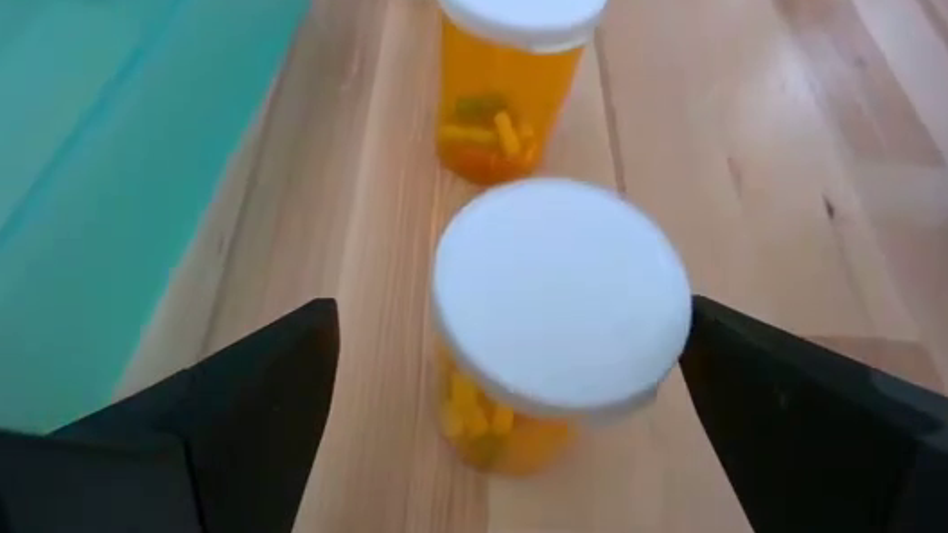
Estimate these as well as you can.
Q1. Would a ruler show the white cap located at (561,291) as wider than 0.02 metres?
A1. Yes

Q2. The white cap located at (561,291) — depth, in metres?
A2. 0.098

